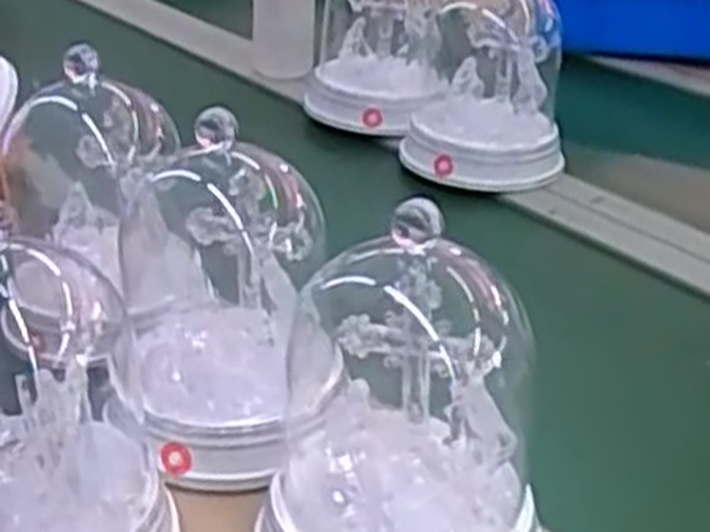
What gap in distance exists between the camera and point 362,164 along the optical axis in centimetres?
116.4

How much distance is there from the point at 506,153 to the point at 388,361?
48.3cm

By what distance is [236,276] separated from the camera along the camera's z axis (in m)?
0.744

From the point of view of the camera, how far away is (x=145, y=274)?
0.823 meters

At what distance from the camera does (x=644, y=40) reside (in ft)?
4.423

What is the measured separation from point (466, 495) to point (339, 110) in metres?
0.653

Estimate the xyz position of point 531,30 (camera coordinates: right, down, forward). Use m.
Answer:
(0.166, -0.222, 1.070)

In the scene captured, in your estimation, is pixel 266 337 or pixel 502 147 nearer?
pixel 266 337

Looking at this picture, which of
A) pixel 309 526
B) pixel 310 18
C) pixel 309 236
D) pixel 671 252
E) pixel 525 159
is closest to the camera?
pixel 309 526

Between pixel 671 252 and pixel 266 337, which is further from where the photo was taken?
pixel 671 252

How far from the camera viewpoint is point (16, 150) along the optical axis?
98.8 centimetres

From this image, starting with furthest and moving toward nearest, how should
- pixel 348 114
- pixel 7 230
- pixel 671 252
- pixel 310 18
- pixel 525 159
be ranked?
pixel 310 18 > pixel 348 114 > pixel 525 159 > pixel 671 252 > pixel 7 230

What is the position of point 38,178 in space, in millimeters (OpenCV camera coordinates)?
(-287, -79, 1010)

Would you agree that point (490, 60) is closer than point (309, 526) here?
No

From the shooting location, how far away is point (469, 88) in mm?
1115

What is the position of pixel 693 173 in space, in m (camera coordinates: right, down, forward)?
(0.378, -0.104, 1.287)

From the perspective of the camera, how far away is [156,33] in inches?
60.20

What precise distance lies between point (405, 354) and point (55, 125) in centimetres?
34.8

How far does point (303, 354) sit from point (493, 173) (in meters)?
0.417

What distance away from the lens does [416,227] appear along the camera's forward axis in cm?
51.6

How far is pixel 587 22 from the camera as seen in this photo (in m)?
1.339

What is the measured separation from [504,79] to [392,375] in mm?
566

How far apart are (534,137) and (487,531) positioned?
1.783 feet
